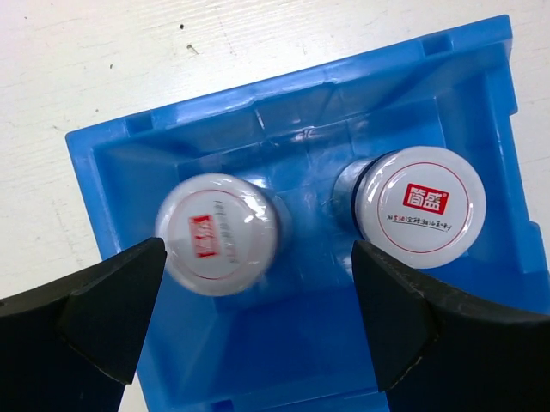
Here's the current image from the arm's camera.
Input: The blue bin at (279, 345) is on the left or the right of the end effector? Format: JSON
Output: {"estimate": "right"}
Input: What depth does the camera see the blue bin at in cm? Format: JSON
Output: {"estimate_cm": 20.1}
